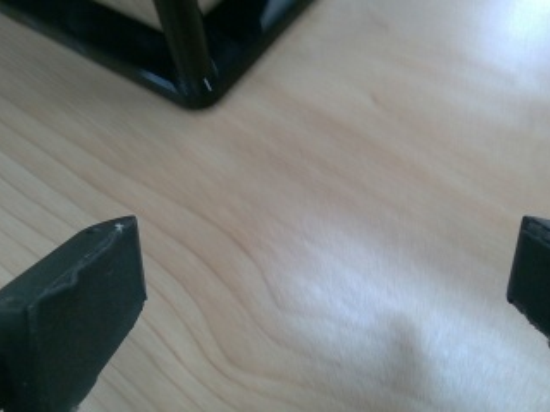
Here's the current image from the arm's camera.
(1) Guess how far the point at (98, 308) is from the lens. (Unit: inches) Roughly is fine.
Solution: 3
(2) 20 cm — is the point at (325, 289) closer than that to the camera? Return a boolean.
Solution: true
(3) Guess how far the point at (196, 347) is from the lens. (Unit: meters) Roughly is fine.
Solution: 0.13
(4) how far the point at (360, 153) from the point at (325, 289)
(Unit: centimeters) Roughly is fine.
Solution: 6
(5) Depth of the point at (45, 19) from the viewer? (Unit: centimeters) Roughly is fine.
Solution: 20
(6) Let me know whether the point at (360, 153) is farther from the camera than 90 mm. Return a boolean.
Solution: true
